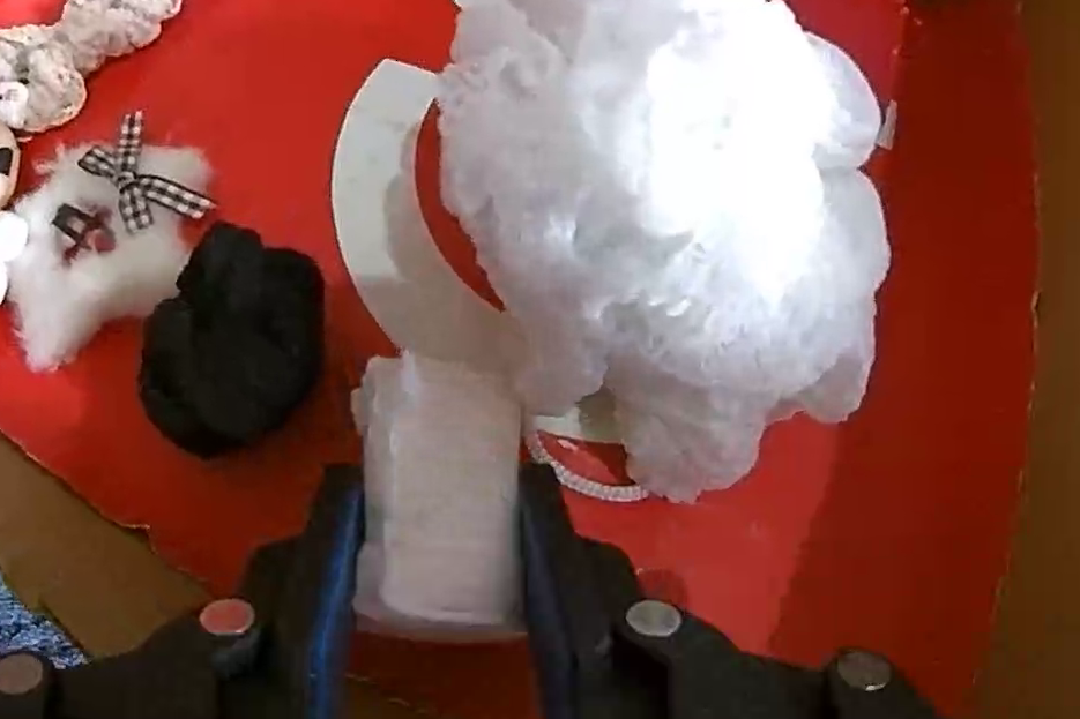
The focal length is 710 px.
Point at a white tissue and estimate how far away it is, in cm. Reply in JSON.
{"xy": [438, 561], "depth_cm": 10.6}
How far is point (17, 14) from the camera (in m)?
0.213
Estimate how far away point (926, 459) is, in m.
0.113
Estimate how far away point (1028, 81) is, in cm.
13.2
